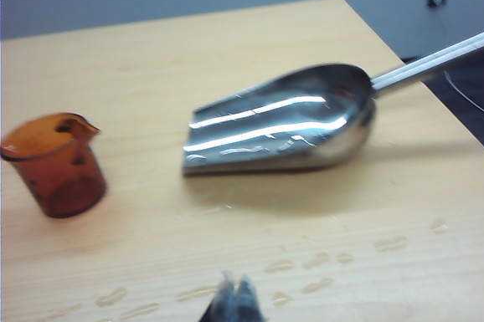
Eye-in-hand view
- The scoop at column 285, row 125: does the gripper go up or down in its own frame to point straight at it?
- Down.
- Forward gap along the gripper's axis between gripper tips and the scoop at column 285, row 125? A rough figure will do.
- 23 centimeters.
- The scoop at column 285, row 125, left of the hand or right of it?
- Right.
